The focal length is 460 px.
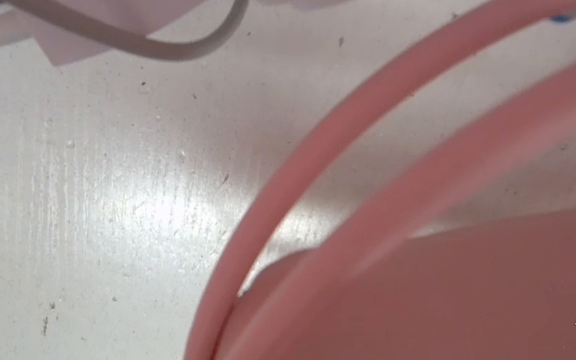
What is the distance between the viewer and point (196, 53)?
14.5 cm

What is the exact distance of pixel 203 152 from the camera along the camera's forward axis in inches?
6.33

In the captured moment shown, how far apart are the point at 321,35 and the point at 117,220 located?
9.5cm

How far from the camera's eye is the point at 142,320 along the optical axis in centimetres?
18.8

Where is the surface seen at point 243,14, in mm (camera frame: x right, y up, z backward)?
(-15, 49, -143)

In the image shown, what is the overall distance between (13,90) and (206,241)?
0.285 feet

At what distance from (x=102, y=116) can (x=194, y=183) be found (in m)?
0.04

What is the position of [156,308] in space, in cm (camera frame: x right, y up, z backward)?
(-5.6, -5.1, -18.7)

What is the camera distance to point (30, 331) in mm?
178

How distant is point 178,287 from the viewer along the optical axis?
184mm

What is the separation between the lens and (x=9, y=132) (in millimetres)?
140

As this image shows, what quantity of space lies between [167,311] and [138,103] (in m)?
0.09

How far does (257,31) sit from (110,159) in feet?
0.21

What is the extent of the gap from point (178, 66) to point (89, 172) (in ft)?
0.16

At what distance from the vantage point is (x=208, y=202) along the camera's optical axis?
170 millimetres

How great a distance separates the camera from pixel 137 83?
0.14 m

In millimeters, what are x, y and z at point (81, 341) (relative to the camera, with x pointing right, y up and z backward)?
(-90, -66, -187)

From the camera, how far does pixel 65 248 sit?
165 mm
